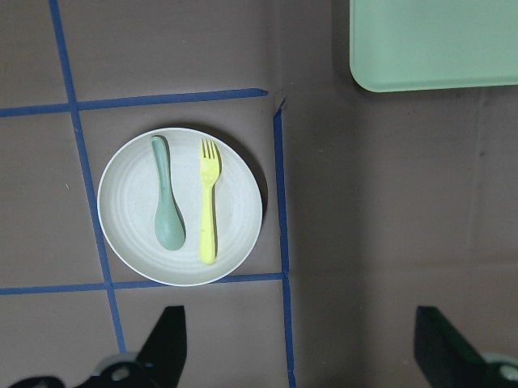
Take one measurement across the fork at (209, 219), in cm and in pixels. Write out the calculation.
Physical span ≈ 16.0 cm
Edges: (209, 263), (210, 140)
Span in the image = √((210 - 209)² + (263 - 140)²) = 123 px
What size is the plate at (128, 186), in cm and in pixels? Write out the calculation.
Physical span ≈ 20.3 cm
Edges: (98, 206), (261, 206)
Span in the image = 261 - 98 = 163 px
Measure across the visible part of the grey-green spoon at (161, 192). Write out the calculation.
Physical span ≈ 14.3 cm
Edges: (151, 141), (173, 250)
Span in the image = √((173 - 151)² + (250 - 141)²) = 111 px
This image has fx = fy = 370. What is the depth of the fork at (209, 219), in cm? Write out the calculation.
Distance from the camera = focal length · physical span / span in the image = 370 · 16.0 / 123 = 48.1 cm
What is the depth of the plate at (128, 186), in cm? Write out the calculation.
Distance from the camera = focal length · physical span / span in the image = 370 · 20.3 / 163 = 46.1 cm
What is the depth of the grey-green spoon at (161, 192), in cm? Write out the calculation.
Distance from the camera = focal length · physical span / span in the image = 370 · 14.3 / 111 = 47.7 cm
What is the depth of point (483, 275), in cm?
49.9
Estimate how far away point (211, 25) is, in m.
0.423
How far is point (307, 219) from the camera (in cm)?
48.2
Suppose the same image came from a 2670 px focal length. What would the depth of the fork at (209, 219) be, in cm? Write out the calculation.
Distance from the camera = focal length · physical span / span in the image = 2670 · 16.0 / 123 = 347.3 cm
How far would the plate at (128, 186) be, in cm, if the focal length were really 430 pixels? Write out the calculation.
Distance from the camera = focal length · physical span / span in the image = 430 · 20.3 / 163 = 53.6 cm
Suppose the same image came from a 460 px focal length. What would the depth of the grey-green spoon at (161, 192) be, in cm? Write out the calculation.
Distance from the camera = focal length · physical span / span in the image = 460 · 14.3 / 111 = 59.3 cm
